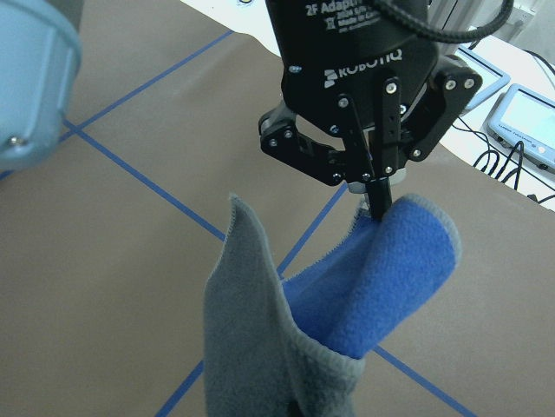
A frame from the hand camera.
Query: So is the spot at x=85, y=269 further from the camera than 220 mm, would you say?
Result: Yes
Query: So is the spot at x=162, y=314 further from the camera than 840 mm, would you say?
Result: No
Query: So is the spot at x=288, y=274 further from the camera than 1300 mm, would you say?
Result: No
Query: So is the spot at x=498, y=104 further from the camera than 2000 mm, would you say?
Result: No
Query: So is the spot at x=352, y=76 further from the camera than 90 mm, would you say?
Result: Yes
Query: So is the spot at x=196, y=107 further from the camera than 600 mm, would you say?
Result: Yes
